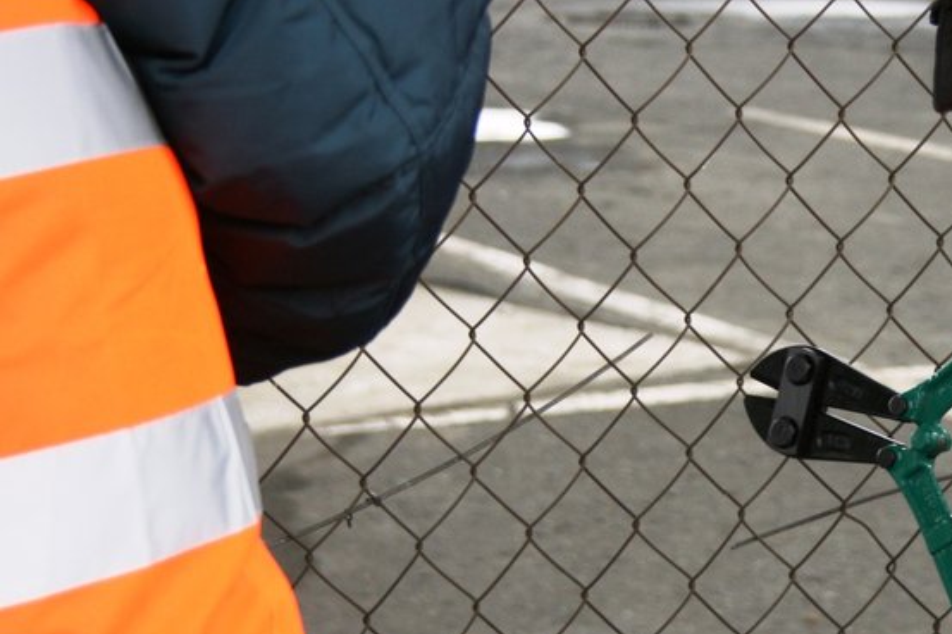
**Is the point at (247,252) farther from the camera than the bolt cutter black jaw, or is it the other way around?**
the bolt cutter black jaw

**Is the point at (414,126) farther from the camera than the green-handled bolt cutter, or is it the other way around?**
the green-handled bolt cutter

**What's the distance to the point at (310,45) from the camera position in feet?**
4.7 feet

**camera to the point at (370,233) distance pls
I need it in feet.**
4.9 feet

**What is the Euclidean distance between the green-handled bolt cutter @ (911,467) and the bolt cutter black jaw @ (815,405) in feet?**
0.3 feet

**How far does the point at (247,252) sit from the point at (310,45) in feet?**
0.4 feet

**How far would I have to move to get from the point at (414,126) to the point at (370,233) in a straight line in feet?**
0.2 feet

